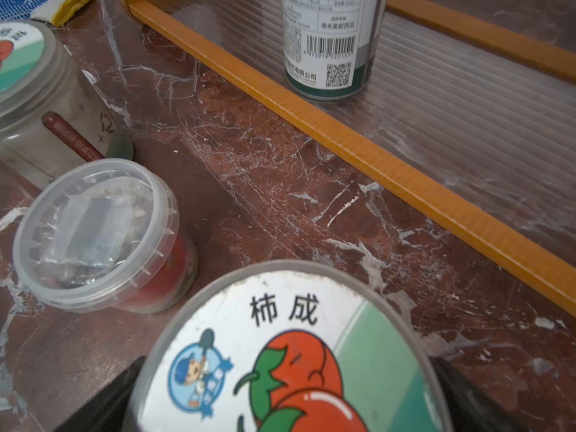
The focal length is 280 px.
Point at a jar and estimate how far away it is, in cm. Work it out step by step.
Pixel: (372, 346)
Edge pixels: (147, 357), (428, 357)
Size in the image = 428 - 147 = 281 px
Actual size ≈ 7.8 cm
Depth = focal length × actual size / size in the image = 280 × 7.8 / 281 = 7.8 cm
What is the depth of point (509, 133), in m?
0.213
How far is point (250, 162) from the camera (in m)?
0.219
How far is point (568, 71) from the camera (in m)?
0.232
